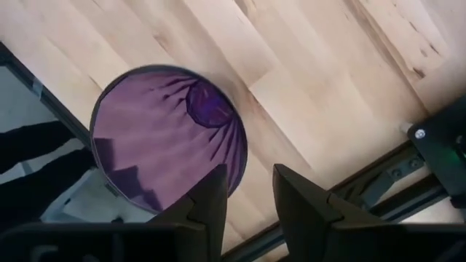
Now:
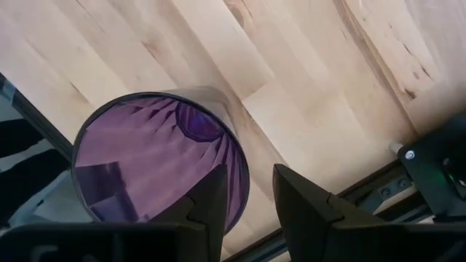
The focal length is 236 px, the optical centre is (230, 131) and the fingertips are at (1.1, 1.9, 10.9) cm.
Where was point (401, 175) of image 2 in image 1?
[412, 155]
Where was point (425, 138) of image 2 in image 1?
[436, 116]
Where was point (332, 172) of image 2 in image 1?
[340, 155]
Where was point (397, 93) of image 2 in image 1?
[404, 72]
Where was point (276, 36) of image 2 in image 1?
[279, 22]
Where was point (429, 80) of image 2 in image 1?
[439, 57]
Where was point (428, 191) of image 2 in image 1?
[442, 170]
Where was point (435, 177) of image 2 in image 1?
[448, 156]
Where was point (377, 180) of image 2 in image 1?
[387, 161]
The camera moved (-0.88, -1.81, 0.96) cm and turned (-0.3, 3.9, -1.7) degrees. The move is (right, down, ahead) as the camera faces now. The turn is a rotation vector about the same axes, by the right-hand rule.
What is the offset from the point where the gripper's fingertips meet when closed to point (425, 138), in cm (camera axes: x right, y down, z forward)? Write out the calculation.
Match in image 1: (436, 116)
Lens distortion: small
Corrected for the turn = (436, 116) rotated by (0.3, -3.9, 1.7) degrees = (410, 121)
Parallax in y = 121 - 138 = -17 px
Pixels from centre = 121 - 131 = -10 px
Depth = (focal length * move down - pixels from centre * move ahead) / parallax = (236 * (-1.81) - (-10) * 0.96) / (-17) = (-427.16 - (-9.6)) / (-17) = -417.56 / (-17) = 24.6 cm
Right of the camera ~ 20.6 cm
Down from the camera ~ 0.7 cm
From the fingertips = (right, down, depth) - fingertips = (20.6, 0.7, 24.6) - (1.1, 1.9, 10.9) = (19.5, -1.2, 13.7) cm
Between the fingers? no
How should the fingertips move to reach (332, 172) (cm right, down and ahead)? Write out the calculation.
Match in image 1: (340, 155)
Lens distortion: small
Corrected for the turn = (340, 155) rotated by (0.3, -3.9, 1.7) degrees = (320, 156)
Parallax in y = 156 - 172 = -16 px
Pixels from centre = 156 - 131 = 25 px
Depth = (focal length * move down - pixels from centre * move ahead) / parallax = (236 * (-1.81) - 25 * 0.96) / (-16) = (-427.16 - 24) / (-16) = -451.16 / (-16) = 28.2 cm
Right of the camera = (x - centre x) * depth / focal length = (332 - 230) * 28.2 / 236 = 12.2 cm
Down from the camera = (y - centre y) * depth / focal length = (172 - 131) * 28.2 / 236 = 4.9 cm
From the fingertips = (right, down, depth) - fingertips = (12.2, 4.9, 28.2) - (1.1, 1.9, 10.9) = (11.1, 3.0, 17.3) cm
Between the fingers? no
